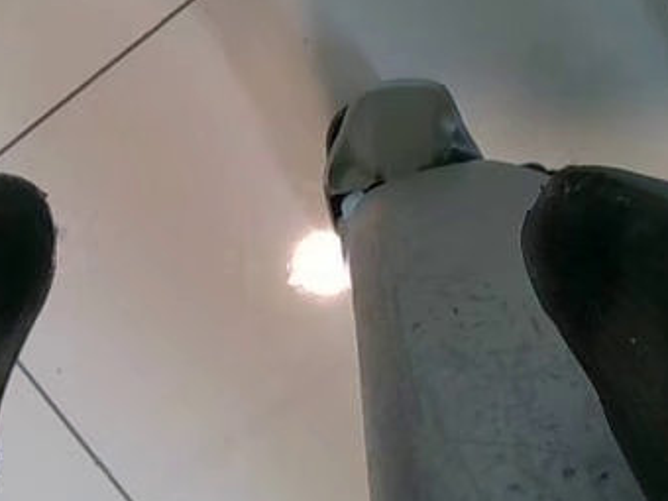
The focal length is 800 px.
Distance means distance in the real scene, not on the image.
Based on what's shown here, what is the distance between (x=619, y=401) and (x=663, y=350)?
0.011 m

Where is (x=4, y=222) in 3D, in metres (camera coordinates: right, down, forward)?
(-0.036, -0.003, 0.085)

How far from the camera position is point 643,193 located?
0.294ft

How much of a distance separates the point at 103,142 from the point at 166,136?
0.161ft

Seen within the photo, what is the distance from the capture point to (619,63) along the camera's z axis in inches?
24.03

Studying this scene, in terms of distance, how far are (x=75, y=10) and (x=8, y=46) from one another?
2.28 inches

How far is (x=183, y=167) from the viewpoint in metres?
0.602

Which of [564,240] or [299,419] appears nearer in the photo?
[564,240]

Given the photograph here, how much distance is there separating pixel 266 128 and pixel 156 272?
14.3cm

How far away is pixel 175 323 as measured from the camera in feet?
2.077

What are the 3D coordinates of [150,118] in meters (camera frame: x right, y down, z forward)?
(-0.140, -0.100, 0.590)

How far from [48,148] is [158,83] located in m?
0.100

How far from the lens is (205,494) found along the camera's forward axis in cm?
68.0

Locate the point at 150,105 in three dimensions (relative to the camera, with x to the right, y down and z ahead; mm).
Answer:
(-139, -110, 587)

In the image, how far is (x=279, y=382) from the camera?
0.654m

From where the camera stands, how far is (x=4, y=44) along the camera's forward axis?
564 millimetres

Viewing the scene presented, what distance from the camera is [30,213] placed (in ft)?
0.303

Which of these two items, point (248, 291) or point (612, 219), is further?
point (248, 291)

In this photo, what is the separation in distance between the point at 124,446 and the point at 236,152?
26.8cm

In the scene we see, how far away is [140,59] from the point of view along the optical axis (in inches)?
22.77

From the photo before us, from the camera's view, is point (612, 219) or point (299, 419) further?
point (299, 419)
